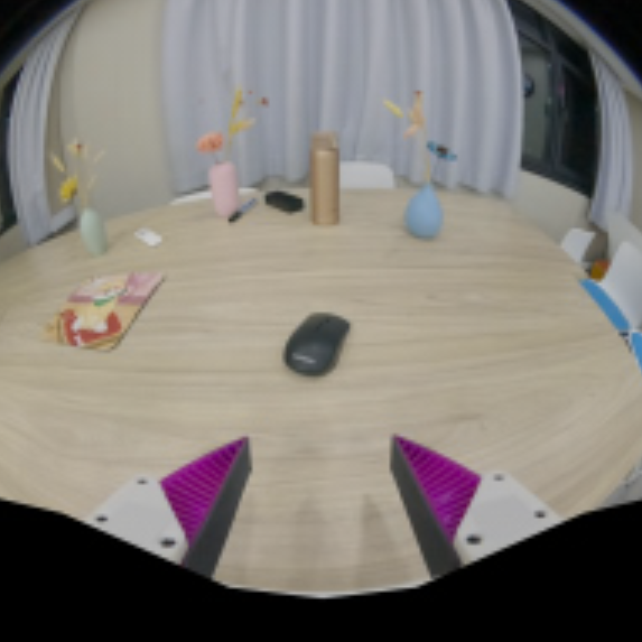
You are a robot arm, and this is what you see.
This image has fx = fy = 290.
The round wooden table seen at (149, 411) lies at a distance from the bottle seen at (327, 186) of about 53.9 cm.
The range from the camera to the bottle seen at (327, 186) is 58.8 cm.
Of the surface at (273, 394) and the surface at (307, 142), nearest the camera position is the surface at (273, 394).
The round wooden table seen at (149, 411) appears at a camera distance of 29.0 cm.
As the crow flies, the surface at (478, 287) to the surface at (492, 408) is 26.4 cm.
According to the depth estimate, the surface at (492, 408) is 29.7 cm from the camera.
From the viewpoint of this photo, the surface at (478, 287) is 48.4 cm away.
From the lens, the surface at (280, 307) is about 43.2 cm away.
